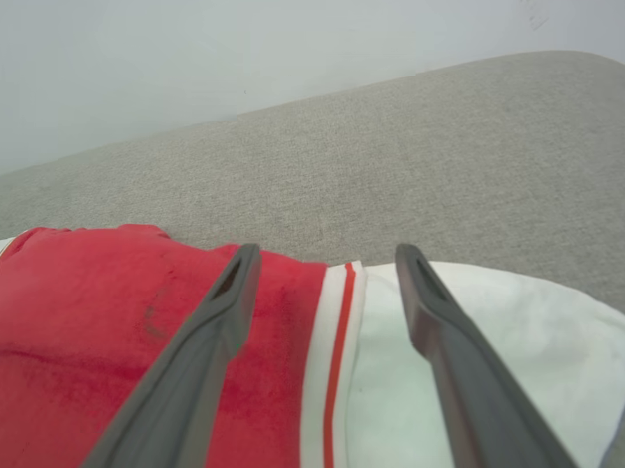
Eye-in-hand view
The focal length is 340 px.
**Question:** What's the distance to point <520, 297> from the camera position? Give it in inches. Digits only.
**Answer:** 5.5

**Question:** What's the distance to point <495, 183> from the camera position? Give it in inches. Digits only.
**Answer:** 8.2

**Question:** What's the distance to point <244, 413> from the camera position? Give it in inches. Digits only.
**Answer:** 4.8

